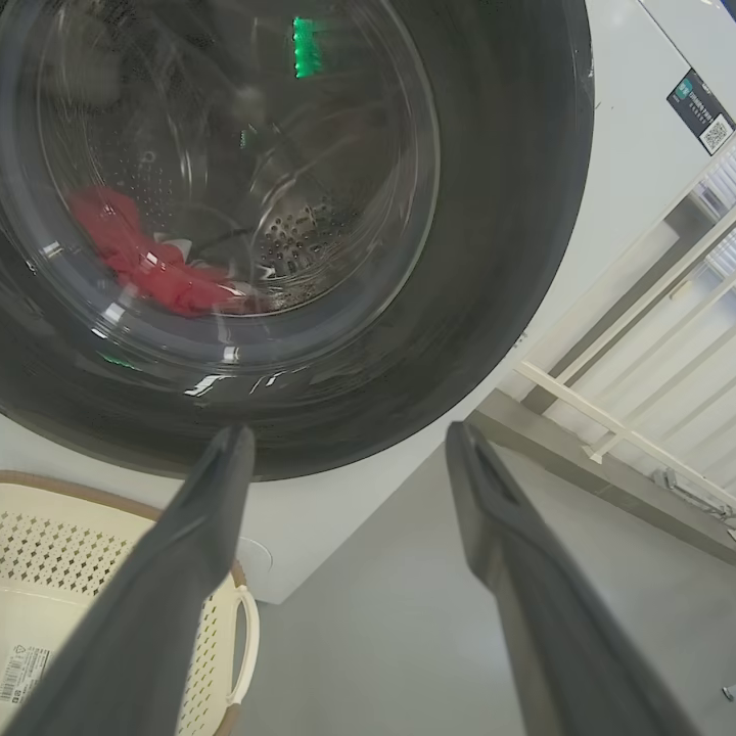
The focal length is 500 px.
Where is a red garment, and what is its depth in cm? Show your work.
Location: (191, 289)
Opposite edges: (69, 196), (213, 310)
Size in pixels = √((213 - 69)² + (310 - 196)²) = 184 px
True size ≈ 15.7 cm
Distance = focal length × true size / size in pixels = 500 × 15.7 / 184 = 42.7 cm
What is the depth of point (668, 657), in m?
1.251
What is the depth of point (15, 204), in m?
0.348
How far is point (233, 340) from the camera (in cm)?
44.8
